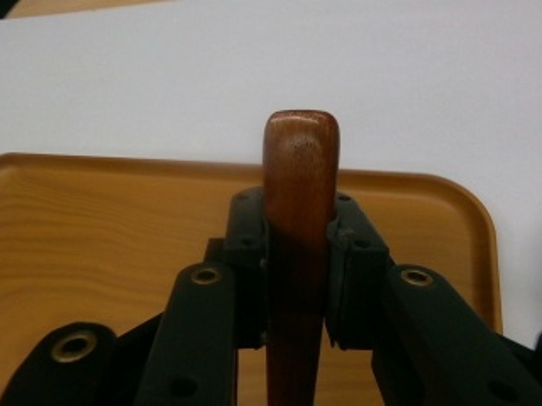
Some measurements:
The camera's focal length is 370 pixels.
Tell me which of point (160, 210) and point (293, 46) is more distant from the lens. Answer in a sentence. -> It's point (293, 46).
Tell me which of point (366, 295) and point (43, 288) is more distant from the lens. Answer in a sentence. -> It's point (43, 288).
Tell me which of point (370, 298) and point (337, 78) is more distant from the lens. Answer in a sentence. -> It's point (337, 78).
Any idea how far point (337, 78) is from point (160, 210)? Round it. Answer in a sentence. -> That's roughly 16cm.
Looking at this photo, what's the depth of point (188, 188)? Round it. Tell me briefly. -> Close to 25cm.
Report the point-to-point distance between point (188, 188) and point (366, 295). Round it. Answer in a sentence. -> They're about 19cm apart.
